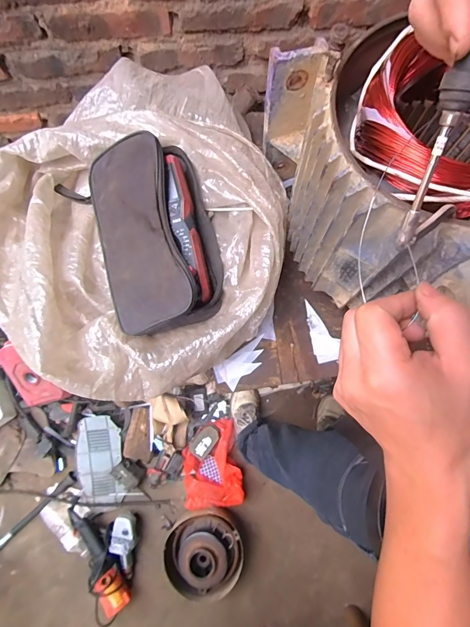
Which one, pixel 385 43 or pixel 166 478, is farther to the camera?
pixel 166 478

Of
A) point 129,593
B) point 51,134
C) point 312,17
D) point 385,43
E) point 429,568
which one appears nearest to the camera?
point 429,568

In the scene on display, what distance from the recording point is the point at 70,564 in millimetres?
1181

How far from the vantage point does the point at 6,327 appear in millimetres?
397

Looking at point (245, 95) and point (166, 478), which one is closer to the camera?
point (245, 95)

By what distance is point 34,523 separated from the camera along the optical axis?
1.203 metres

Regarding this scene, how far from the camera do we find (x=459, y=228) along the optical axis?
264 mm

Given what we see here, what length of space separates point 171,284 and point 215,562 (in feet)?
3.519

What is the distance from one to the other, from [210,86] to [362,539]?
680 millimetres

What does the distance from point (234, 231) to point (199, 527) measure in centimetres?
109.0

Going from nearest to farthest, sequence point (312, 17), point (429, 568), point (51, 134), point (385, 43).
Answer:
point (429, 568) → point (385, 43) → point (51, 134) → point (312, 17)

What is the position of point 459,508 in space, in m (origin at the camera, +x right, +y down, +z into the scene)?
(0.140, 0.122, 0.211)

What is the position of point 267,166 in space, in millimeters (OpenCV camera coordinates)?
(44, -200, 460)

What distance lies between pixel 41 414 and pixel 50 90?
1.001m

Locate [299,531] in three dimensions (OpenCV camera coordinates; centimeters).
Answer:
(23.4, 79.1, 122.7)

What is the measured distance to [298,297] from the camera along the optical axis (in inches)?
20.86

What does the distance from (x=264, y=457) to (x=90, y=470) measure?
0.677 meters

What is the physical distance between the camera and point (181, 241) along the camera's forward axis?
0.405m

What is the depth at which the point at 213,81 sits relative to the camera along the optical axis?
52.7 cm

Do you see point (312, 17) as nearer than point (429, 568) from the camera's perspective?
No

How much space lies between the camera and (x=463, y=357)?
0.649 feet

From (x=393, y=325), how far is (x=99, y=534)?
1.326 m

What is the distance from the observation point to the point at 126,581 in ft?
3.671
